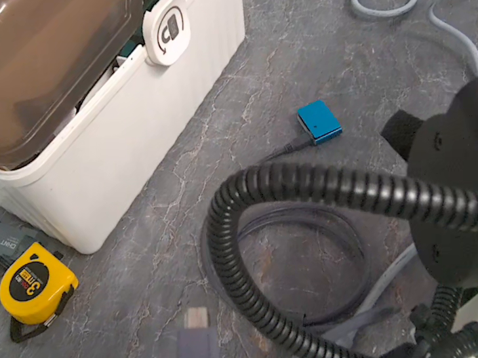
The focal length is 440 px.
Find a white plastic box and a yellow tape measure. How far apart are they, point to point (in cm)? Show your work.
White plastic box: at (74, 190), depth ≈ 33.9 cm
Yellow tape measure: at (39, 283), depth ≈ 37.0 cm
Offset in the image plane ≈ 8.4 cm
Depth offset = 37.0 - 33.9 = 3.1 cm
Total distance = √(offset in the image plane² + depth offset²) = √(8.4² + 3.1²) = 9.0 cm
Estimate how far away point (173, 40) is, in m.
0.361
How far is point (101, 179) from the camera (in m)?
0.364
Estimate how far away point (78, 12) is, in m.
0.300
